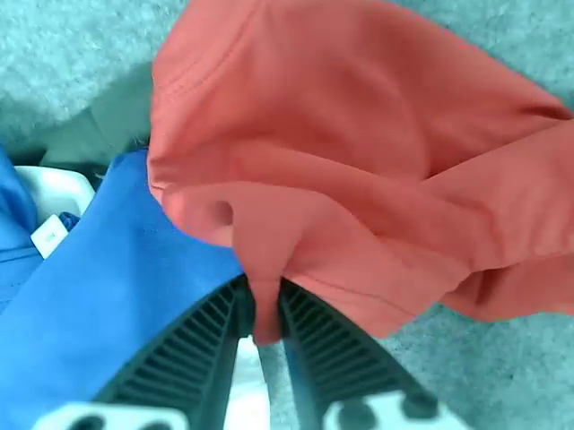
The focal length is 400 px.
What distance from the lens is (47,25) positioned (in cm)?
20.7

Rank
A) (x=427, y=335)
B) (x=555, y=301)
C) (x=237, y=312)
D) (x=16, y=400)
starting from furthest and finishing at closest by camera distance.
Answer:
(x=427, y=335)
(x=555, y=301)
(x=16, y=400)
(x=237, y=312)

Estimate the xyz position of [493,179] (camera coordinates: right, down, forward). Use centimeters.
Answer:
(9.1, -1.6, 17.8)

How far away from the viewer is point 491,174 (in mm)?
179

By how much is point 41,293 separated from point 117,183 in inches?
2.12

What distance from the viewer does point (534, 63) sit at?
200mm

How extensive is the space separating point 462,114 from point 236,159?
0.106 m

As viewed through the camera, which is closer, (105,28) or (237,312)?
(237,312)

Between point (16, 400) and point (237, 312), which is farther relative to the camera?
point (16, 400)

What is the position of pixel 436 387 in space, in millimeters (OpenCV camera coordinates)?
(87, 99, 235)

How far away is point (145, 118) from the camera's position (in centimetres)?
19.4

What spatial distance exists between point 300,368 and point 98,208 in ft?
0.398

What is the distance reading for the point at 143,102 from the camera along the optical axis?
0.635ft

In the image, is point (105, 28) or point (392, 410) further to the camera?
point (105, 28)

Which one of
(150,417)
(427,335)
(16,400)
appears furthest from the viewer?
(427,335)

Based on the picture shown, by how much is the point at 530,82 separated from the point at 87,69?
21.8cm

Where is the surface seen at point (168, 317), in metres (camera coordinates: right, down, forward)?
(-0.053, 0.046, 0.181)

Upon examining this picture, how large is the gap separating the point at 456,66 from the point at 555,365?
17.6 centimetres

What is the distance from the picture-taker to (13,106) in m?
0.217

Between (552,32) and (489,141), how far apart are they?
6.6 cm

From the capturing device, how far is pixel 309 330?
4.11 inches

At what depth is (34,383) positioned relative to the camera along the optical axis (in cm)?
16.1

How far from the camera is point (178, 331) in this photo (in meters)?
0.100
